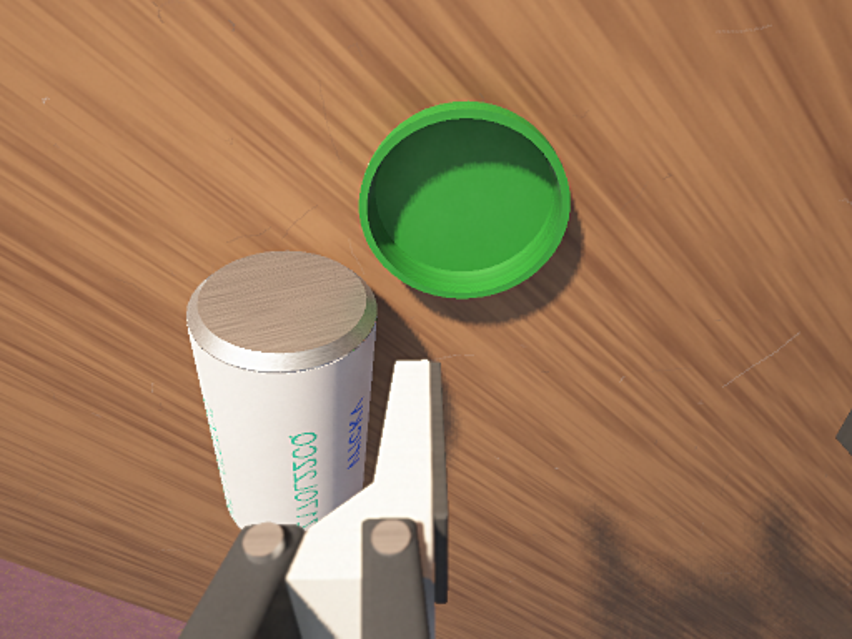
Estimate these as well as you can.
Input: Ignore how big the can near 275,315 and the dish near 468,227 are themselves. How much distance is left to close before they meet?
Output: 0.010 metres
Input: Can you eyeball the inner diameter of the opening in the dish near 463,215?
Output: 0.068 metres
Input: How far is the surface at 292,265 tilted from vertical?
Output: 0°
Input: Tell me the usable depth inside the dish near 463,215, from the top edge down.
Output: 0.012 metres
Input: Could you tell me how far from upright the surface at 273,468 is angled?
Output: 88°
